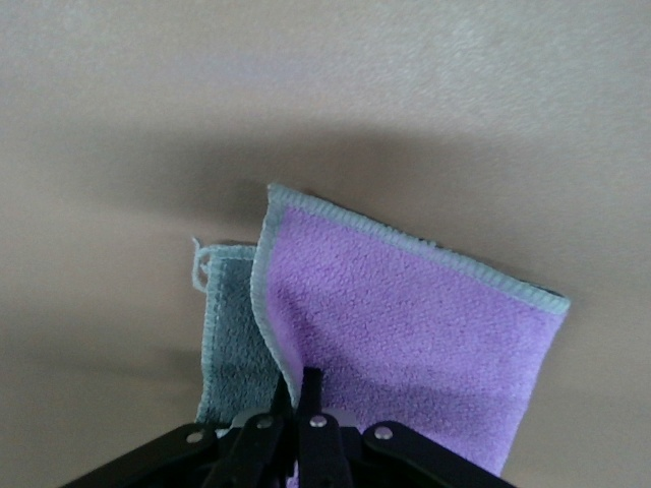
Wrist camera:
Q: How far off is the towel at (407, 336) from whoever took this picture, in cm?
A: Approximately 14.0 cm
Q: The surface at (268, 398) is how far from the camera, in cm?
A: Approximately 15.5 cm
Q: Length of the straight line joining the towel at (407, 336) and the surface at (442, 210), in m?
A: Approximately 0.046 m
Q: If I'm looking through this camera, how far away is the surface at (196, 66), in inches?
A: Approximately 5.0 in
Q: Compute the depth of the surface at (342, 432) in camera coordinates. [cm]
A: Approximately 12.1 cm
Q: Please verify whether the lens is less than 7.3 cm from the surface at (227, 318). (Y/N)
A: N
